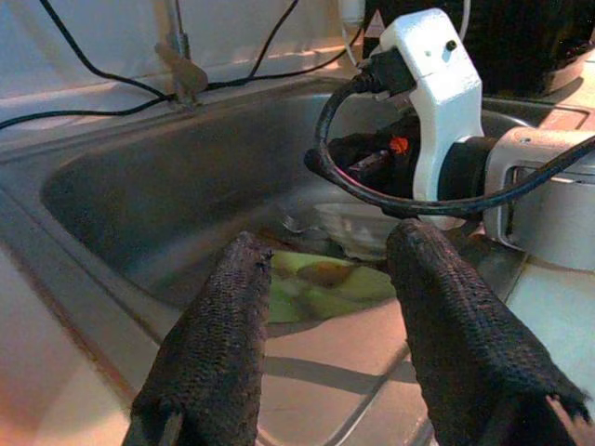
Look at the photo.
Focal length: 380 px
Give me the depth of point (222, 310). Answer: 7.0 cm
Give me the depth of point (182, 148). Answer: 45.4 cm
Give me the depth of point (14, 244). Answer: 23.3 cm
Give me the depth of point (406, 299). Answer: 9.1 cm
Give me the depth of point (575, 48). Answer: 47.8 cm
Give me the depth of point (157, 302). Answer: 18.8 cm
